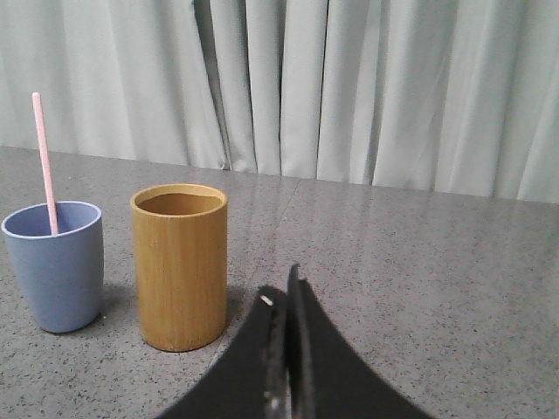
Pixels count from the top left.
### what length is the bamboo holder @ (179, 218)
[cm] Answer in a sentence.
Lengthwise, the bamboo holder @ (179, 218) comes in at around 14.9 cm.

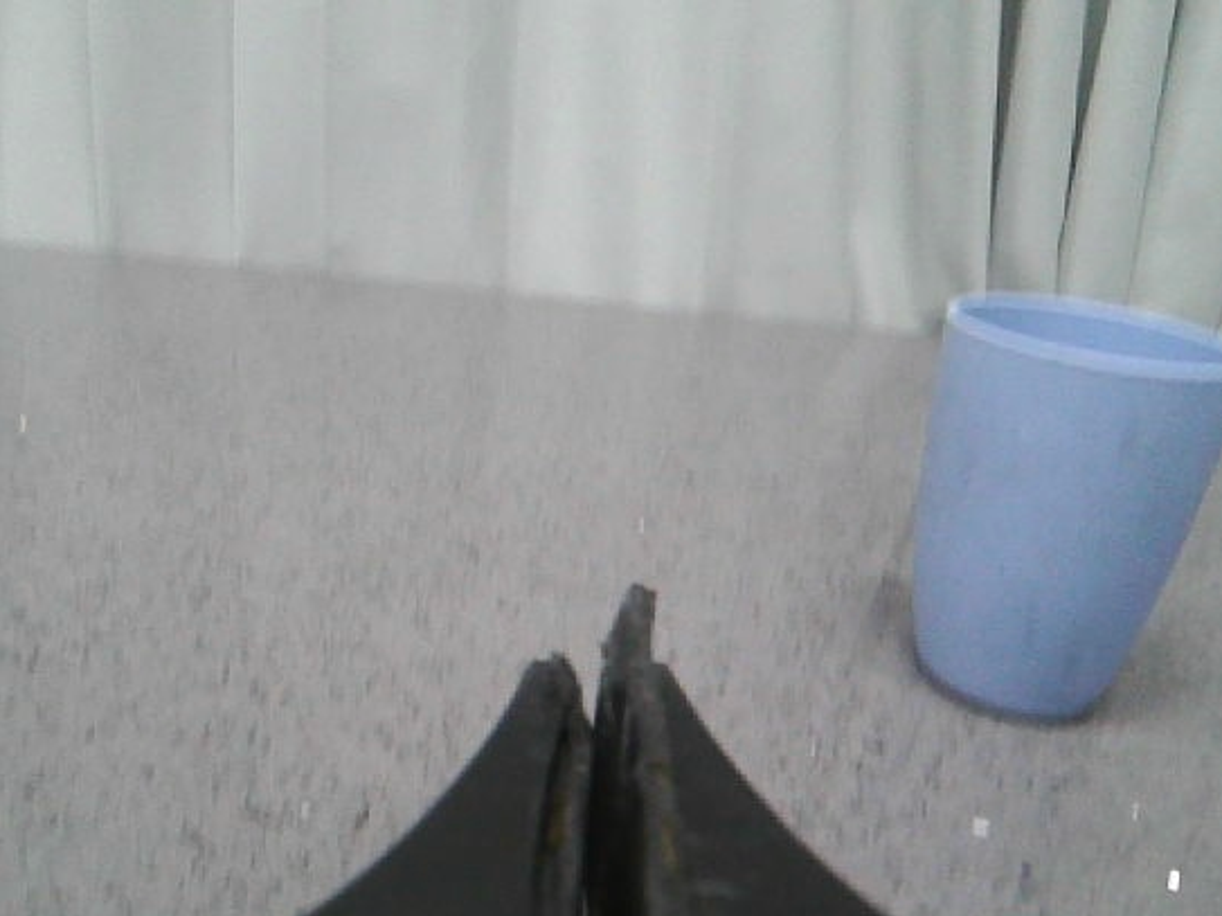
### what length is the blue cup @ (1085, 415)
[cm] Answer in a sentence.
Lengthwise, the blue cup @ (1085, 415) comes in at around 12.5 cm.

